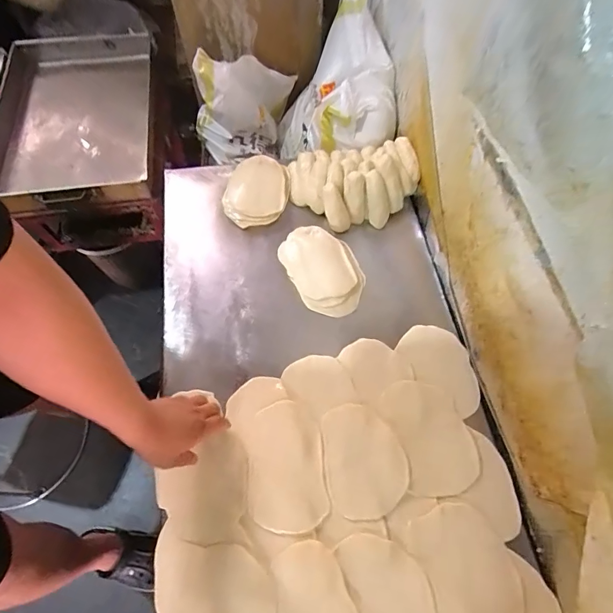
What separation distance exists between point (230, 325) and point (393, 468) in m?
0.412

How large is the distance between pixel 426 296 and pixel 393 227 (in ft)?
0.637

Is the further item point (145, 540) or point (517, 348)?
point (145, 540)

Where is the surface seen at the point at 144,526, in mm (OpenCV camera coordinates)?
(-475, 645, 1155)

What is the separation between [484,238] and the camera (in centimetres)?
69.3

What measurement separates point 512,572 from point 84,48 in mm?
1652

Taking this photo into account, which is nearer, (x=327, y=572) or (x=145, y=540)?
(x=327, y=572)

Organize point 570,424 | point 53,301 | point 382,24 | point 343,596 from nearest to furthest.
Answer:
point 53,301 < point 570,424 < point 343,596 < point 382,24

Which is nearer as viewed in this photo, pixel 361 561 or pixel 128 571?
pixel 361 561

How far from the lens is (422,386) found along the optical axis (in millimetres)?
757

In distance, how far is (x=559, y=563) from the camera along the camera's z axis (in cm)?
58.6

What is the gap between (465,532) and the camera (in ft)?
2.157

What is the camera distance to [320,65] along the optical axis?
3.724 ft

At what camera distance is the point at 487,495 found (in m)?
0.678

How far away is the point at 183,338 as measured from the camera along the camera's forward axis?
80.2 cm

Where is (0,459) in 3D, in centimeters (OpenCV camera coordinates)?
(-96.4, 48.3, 124.2)

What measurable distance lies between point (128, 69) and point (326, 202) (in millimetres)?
787

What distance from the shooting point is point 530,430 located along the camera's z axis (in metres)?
0.637

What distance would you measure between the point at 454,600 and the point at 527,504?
0.196 m

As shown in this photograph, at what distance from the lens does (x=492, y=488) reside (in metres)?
0.684

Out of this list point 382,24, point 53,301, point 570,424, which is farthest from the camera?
point 382,24

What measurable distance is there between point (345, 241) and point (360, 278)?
0.374 ft

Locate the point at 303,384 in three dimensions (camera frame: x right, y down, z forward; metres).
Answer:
(-0.006, 0.147, 0.742)
